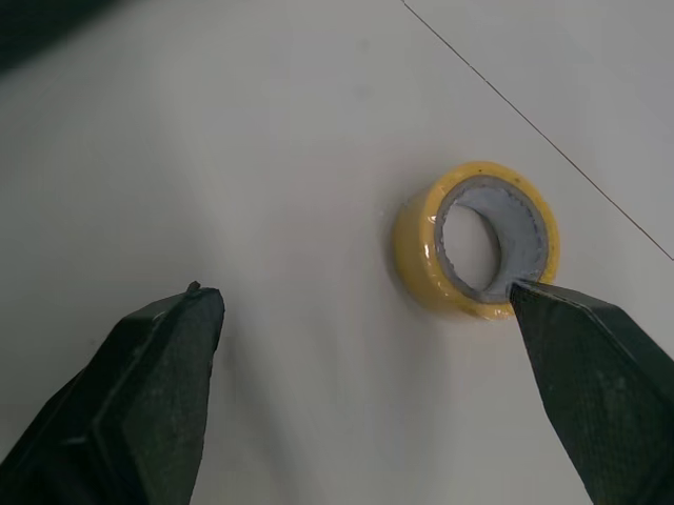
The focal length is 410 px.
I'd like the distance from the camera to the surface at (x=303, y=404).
Approximately 11.0 centimetres.

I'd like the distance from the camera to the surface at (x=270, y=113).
Approximately 12.5 centimetres.

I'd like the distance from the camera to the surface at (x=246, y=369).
Approximately 10.7 centimetres.

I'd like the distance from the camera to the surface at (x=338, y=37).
Approximately 13.9 centimetres.

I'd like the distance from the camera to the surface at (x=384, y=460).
Approximately 11.4 centimetres.

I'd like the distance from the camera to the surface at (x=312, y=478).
Approximately 10.6 centimetres.

